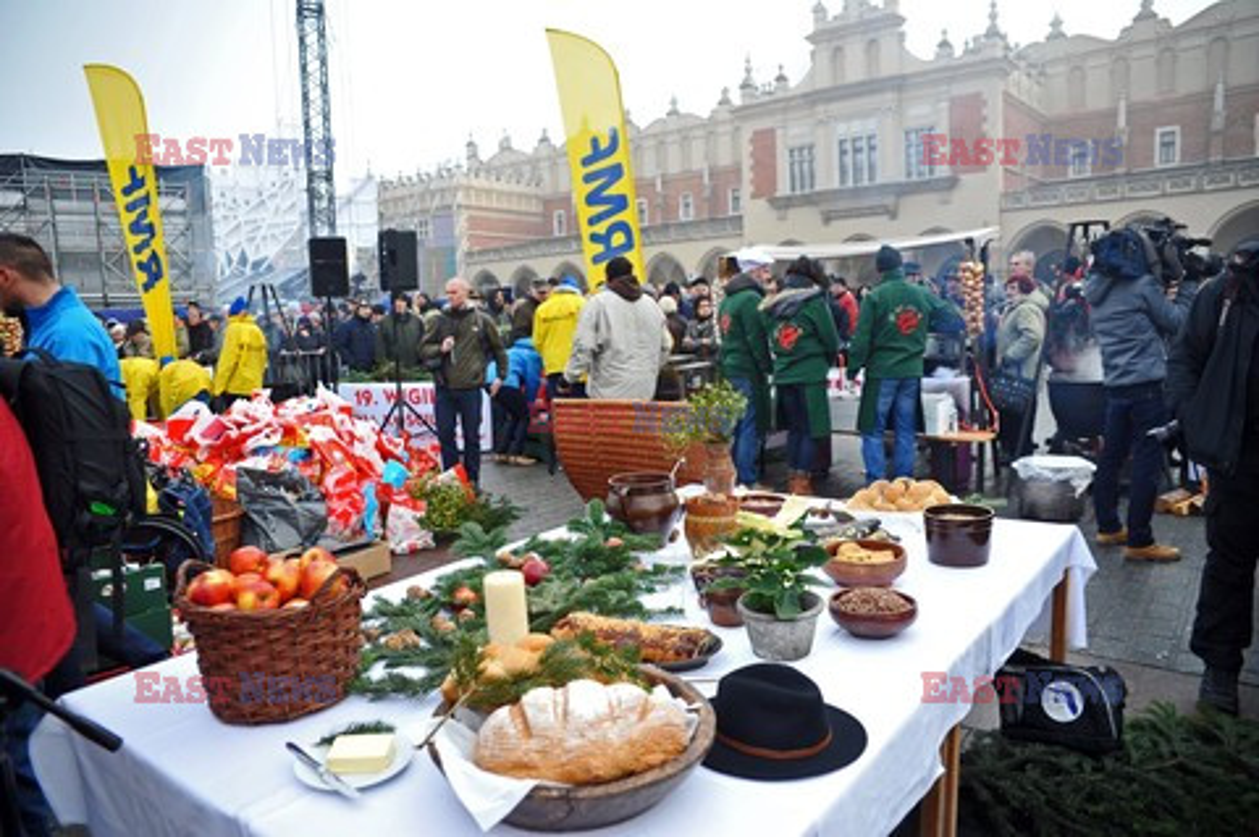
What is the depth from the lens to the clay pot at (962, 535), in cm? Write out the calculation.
Opposite edges: (923, 519), (994, 519)
Real span across the view ≈ 19.9 cm
Apparent span = 994 − 923 = 71 px
Focal length ≈ 850 px
Distance = focal length × real span / apparent span = 850 × 19.9 / 71 = 238.2 cm
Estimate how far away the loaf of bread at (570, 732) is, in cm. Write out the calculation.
Opposite edges: (481, 725), (692, 740)
Real span across the view ≈ 30.6 cm
Apparent span = √((692 − 481)² + (740 − 725)²) = 212 px
Distance = focal length × real span / apparent span = 850 × 30.6 / 212 = 122.7 cm
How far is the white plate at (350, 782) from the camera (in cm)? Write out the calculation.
Opposite edges: (292, 770), (415, 757)
Real span across the view ≈ 19.9 cm
Apparent span = √((415 − 292)² + (770 − 757)²) = 124 px
Distance = focal length × real span / apparent span = 850 × 19.9 / 124 = 136.4 cm
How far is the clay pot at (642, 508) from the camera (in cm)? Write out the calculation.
Opposite edges: (606, 506), (679, 506)
Real span across the view ≈ 22.1 cm
Apparent span = 679 − 606 = 73 px
Distance = focal length × real span / apparent span = 850 × 22.1 / 73 = 257.3 cm
